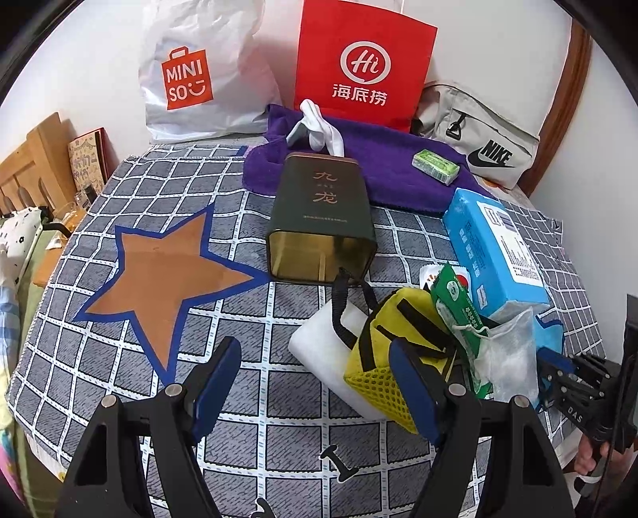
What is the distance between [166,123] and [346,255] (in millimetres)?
396

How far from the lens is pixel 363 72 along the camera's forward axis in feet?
0.99

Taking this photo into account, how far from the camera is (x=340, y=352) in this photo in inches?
5.75

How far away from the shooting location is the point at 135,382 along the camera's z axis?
139mm

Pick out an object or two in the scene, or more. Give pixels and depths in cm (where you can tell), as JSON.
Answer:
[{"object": "bed", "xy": [255, 398], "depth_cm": 15.1}, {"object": "wooden headboard", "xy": [52, 154]}]

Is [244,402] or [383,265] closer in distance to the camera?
[244,402]

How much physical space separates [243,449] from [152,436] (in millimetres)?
108

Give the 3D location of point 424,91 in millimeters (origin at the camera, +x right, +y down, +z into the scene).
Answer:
(228, -388, 363)

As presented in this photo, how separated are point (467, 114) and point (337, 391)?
0.53 meters

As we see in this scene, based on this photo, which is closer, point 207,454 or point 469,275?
point 207,454

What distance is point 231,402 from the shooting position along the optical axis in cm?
14.7

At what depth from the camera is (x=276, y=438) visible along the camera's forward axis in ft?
0.45

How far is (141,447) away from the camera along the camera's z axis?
0.11 meters

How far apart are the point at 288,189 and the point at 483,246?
0.20 m

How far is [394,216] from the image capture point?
28.2 centimetres

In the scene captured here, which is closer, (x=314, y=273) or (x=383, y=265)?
(x=314, y=273)

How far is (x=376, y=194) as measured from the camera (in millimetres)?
270

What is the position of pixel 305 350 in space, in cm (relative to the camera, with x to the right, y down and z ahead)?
(-0.6, 4.6, 14.9)
